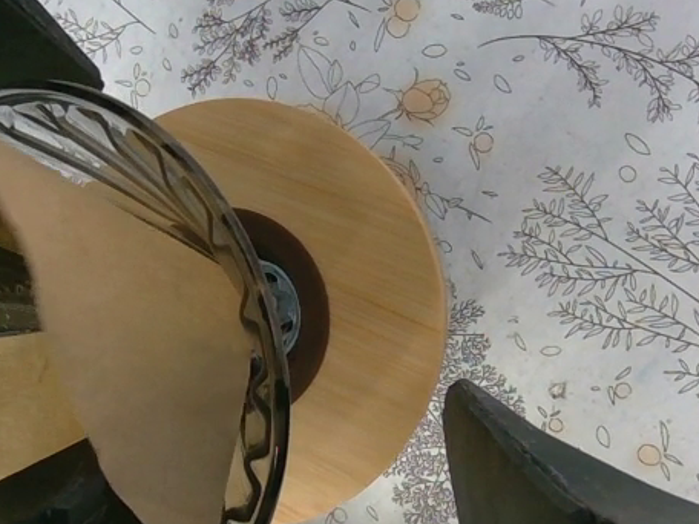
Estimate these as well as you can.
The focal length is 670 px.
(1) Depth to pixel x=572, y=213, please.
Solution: Looks like 26.2 cm.
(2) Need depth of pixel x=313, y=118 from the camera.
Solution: 17.7 cm, roughly.
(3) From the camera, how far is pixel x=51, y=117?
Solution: Somewhere near 12.9 cm.
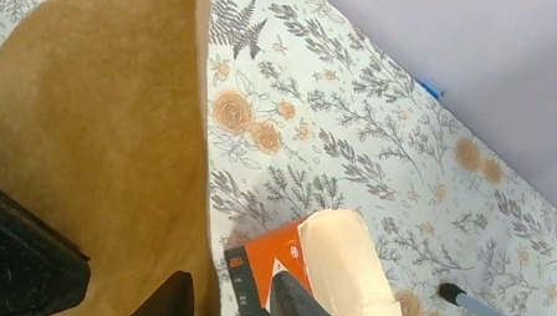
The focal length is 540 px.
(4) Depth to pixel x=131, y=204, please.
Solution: Looks like 12.6 cm.
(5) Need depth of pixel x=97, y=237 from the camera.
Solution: 12.7 cm, roughly.
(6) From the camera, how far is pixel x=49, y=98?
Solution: Somewhere near 10.8 cm.
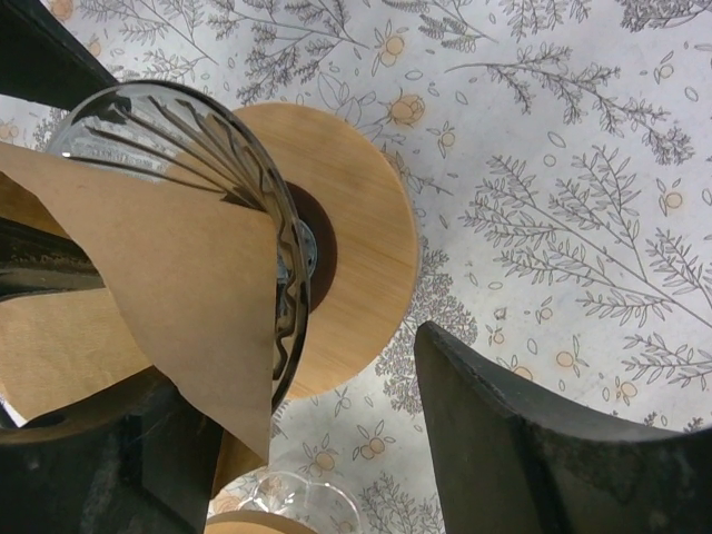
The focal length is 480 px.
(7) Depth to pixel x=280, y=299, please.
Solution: Looks like 12.1 cm.
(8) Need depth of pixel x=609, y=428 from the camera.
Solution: 6.9 cm, roughly.
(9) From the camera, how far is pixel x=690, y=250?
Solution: Somewhere near 25.0 cm.
